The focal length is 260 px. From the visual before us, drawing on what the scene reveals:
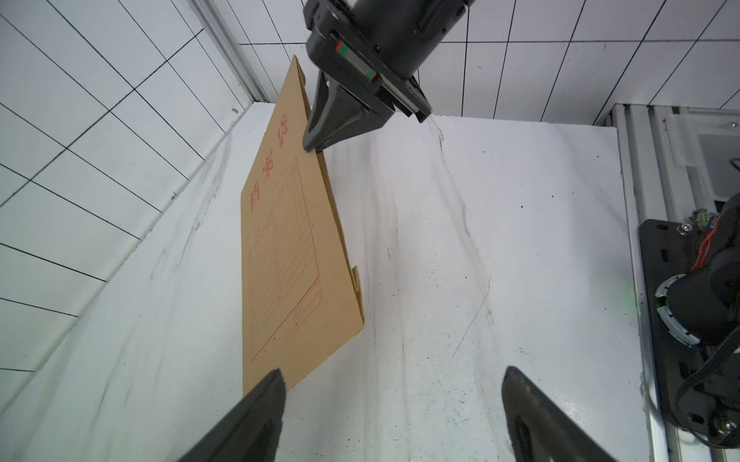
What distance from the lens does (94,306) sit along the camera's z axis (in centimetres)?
37.7

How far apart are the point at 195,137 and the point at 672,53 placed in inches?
30.15

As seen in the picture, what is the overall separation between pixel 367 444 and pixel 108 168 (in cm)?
52.4

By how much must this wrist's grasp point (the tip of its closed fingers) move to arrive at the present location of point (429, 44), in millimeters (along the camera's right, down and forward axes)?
(30, -165, 74)

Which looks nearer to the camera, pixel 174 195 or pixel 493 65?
pixel 493 65

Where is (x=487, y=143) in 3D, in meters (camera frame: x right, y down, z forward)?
(0.163, -0.130, 0.404)

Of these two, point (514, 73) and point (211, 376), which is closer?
point (211, 376)

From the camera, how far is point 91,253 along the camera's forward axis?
0.404 meters

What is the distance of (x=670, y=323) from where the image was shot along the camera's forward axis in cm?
24.4

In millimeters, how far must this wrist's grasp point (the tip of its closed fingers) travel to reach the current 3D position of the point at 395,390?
199

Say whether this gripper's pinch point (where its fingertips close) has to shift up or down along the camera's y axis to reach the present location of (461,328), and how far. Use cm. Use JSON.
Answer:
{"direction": "down", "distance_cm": 4.8}

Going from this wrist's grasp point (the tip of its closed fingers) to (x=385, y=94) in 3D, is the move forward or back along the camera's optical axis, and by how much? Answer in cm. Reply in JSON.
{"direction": "forward", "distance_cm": 9.4}

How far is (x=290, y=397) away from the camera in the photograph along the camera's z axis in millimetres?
277

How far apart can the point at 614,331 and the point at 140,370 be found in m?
0.537

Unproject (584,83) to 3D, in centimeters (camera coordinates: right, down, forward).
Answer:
(30.6, -21.4, 39.5)

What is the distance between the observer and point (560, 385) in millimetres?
247

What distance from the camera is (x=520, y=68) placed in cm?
40.7

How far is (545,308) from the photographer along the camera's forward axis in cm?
28.1

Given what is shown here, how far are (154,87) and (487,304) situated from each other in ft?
1.985

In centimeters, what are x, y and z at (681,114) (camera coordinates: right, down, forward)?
(42.8, -15.9, 37.0)

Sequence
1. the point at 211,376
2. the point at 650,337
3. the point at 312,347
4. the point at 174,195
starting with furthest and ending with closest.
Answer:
the point at 174,195 > the point at 211,376 > the point at 650,337 > the point at 312,347

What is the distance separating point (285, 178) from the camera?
25.9cm

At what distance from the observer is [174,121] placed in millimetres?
472

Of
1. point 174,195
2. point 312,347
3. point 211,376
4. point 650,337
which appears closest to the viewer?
point 312,347

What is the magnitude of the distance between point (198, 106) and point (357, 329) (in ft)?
1.876

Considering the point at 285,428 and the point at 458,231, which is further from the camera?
the point at 458,231

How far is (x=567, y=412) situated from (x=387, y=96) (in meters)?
0.301
